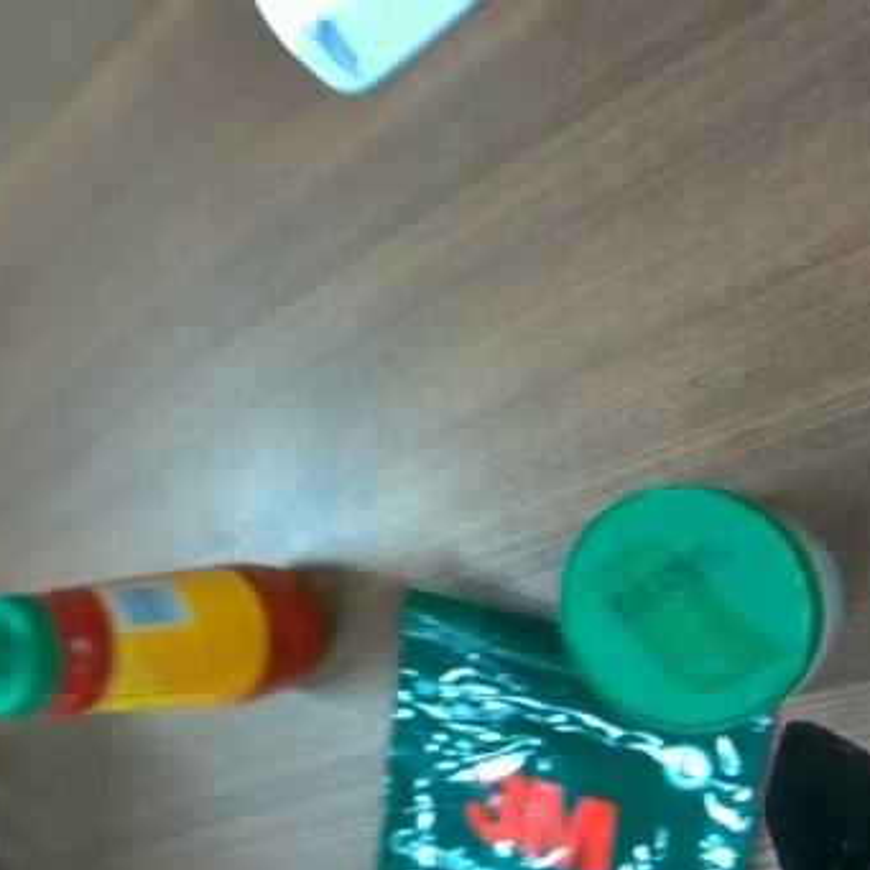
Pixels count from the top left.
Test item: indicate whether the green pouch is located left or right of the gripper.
Confirmed: right.
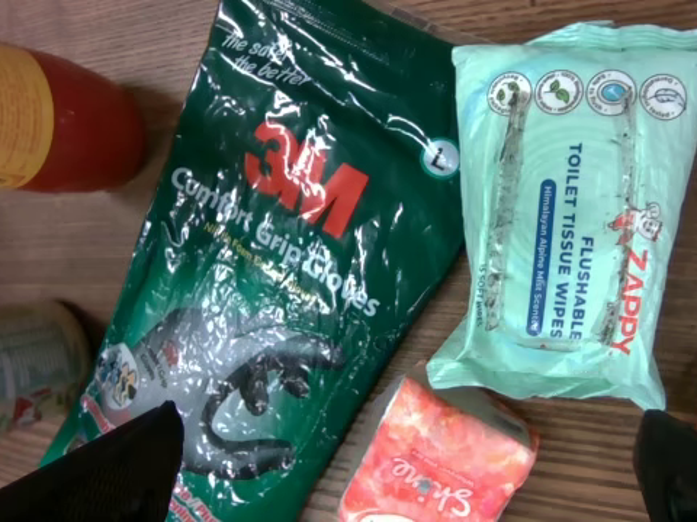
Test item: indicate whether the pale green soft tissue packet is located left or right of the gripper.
Confirmed: right.
